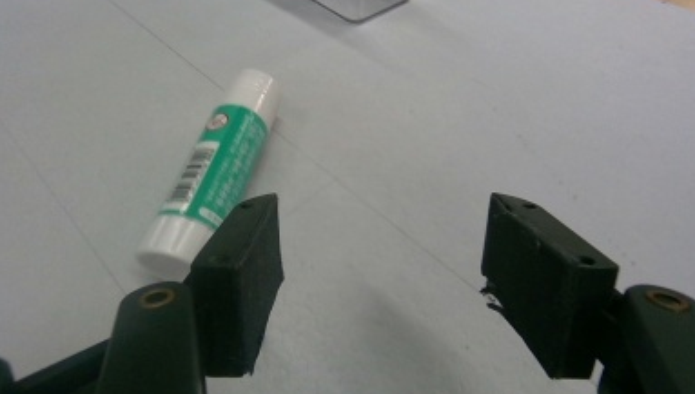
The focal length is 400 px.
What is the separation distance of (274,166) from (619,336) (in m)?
0.144

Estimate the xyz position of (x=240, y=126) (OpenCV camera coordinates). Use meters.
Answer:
(-0.043, -0.029, 0.159)

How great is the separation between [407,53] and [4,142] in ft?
0.695

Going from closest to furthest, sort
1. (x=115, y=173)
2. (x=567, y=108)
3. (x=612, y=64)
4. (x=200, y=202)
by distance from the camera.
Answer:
1. (x=200, y=202)
2. (x=115, y=173)
3. (x=567, y=108)
4. (x=612, y=64)

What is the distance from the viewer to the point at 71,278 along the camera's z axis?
14.3 centimetres

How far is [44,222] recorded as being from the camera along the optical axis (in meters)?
0.156

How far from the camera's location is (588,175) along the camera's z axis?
7.33 inches

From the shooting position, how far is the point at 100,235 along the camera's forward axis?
15.4cm

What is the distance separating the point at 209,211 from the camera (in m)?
0.136

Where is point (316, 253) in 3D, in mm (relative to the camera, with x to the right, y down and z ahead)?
(-12, 22, 154)

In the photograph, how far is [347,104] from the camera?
20.7 centimetres

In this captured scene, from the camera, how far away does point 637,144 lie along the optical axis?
0.660 ft

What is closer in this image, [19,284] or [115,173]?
[19,284]

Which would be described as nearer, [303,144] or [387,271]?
[387,271]

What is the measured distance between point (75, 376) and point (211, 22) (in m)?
0.238

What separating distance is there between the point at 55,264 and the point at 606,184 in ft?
0.776

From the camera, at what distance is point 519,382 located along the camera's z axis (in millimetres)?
129

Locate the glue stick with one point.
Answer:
(213, 169)
